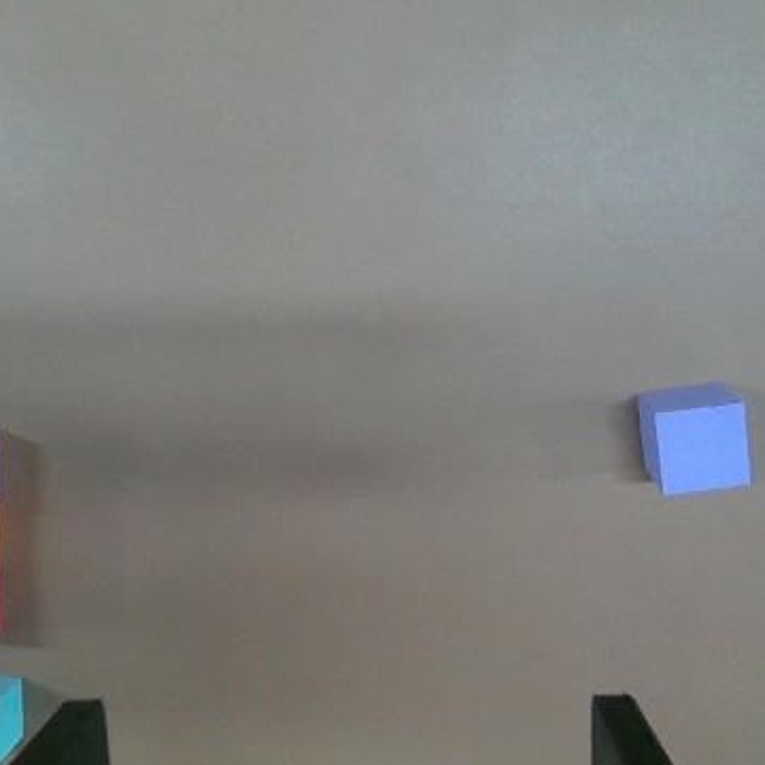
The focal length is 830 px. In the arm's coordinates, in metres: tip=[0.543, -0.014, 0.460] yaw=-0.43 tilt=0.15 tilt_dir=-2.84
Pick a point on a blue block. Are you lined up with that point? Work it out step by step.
Blue block: at (695, 449)
Spot straight below the gripper: (454, 356)
Error right in the picture ≈ 0.164 m
Error up in the picture ≈ -0.053 m
Picture right, in the arm's axes = (cos(yaw), sin(yaw)) = (cos(-0.43), sin(-0.43)) = (0.909, -0.417)
Picture up, in the arm's axes = (-sin(yaw), cos(yaw)) = (0.417, 0.909)
Move = error right × picture right + error up × picture up = 0.164 × (0.909, -0.417) + (-0.053) × (0.417, 0.909) = (0.127, -0.117) m
Target = tip + move = (0.543, -0.014) + (0.127, -0.117) = (0.670, -0.131) m
Distance to move = √(0.127² + (-0.117)²) = 0.173 m
Lined up (within 0.02 m)? 0.173 ≥ 0.02, so no
